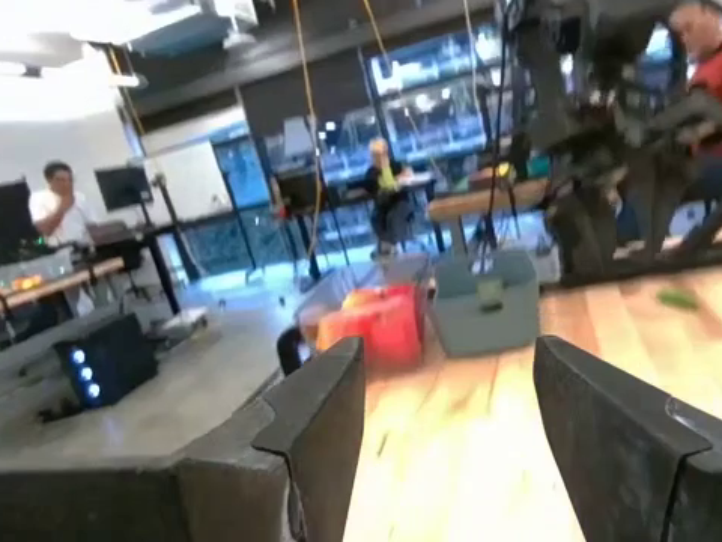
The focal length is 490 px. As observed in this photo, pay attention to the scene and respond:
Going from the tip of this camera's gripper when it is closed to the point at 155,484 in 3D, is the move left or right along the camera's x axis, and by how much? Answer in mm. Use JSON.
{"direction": "left", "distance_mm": 35}

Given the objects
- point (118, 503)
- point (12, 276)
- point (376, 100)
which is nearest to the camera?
point (118, 503)

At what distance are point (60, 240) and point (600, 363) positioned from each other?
4.601 m

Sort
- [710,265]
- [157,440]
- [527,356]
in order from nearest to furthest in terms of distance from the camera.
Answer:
[527,356], [710,265], [157,440]

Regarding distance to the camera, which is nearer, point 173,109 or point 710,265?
point 710,265

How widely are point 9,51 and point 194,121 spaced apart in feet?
5.115

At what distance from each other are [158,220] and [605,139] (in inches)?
170.22

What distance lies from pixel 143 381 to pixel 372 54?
136.46 inches

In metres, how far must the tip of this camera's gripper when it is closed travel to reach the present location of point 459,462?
0.331

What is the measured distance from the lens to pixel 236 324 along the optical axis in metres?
4.405

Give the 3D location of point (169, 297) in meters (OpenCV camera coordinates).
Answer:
(-1.727, 0.240, 4.587)

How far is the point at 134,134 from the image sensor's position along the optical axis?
535.8 cm

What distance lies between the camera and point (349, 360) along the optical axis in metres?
0.091

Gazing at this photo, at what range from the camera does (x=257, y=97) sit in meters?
5.047

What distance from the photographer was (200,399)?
2.985 meters

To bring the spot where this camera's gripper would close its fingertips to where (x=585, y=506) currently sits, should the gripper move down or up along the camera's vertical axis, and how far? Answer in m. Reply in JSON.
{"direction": "down", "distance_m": 0.020}

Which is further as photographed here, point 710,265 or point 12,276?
point 12,276

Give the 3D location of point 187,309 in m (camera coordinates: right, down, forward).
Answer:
(-1.651, 0.369, 4.833)

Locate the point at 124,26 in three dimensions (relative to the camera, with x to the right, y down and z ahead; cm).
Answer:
(-215.4, -223.7, 466.0)

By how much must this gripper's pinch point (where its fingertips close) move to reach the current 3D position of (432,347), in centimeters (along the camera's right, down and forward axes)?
(7.6, 8.1, 53.7)

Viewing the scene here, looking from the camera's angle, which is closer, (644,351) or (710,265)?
(644,351)

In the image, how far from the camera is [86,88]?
494.3 centimetres

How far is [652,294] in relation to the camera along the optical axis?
1.988 feet

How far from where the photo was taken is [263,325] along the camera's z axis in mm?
4117

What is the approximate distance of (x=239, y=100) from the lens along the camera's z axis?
5.102 m

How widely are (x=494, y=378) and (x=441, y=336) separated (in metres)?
0.090

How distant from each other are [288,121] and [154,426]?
10.766ft
